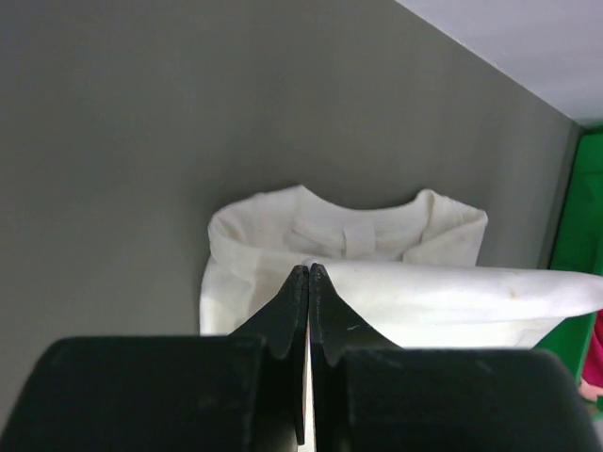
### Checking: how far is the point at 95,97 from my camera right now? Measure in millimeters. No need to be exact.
172 mm

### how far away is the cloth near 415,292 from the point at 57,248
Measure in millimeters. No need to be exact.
176 mm

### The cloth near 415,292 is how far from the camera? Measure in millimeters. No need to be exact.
189 mm

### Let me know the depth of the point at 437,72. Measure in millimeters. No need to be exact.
295 mm

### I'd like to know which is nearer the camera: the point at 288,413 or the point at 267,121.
The point at 288,413

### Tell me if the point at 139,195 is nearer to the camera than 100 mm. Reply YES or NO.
NO

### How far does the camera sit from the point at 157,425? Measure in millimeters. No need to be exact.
30 mm

